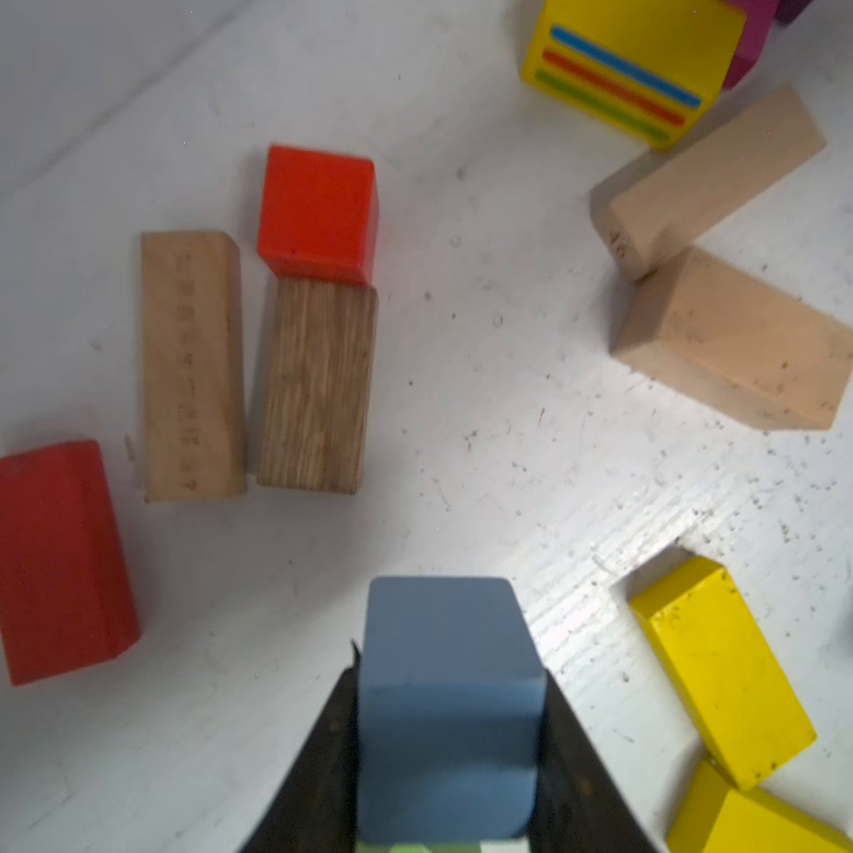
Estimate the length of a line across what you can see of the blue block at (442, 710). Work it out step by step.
Real size ≈ 2.9 cm
Opposite edges: (357, 710), (542, 712)
Size in the image = √((542 − 357)² + (712 − 710)²) = 185 px
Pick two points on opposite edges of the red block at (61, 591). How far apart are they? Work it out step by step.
Real size ≈ 5.9 cm
Opposite edges: (30, 452), (78, 667)
Size in the image = √((78 − 30)² + (667 − 452)²) = 220 px
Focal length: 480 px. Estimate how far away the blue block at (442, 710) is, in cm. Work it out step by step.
Depth = focal length × real size / size in the image = 480 × 2.9 / 185 = 7.5 cm
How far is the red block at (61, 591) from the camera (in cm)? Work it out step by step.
Depth = focal length × real size / size in the image = 480 × 5.9 / 220 = 12.9 cm
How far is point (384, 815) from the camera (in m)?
0.078
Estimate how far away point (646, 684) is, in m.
0.163
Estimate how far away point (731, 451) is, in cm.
16.8
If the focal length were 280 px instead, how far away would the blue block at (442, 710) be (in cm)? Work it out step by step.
Depth = focal length × real size / size in the image = 280 × 2.9 / 185 = 4.4 cm
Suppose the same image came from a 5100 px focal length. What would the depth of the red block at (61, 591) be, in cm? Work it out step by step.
Depth = focal length × real size / size in the image = 5100 × 5.9 / 220 = 136.8 cm
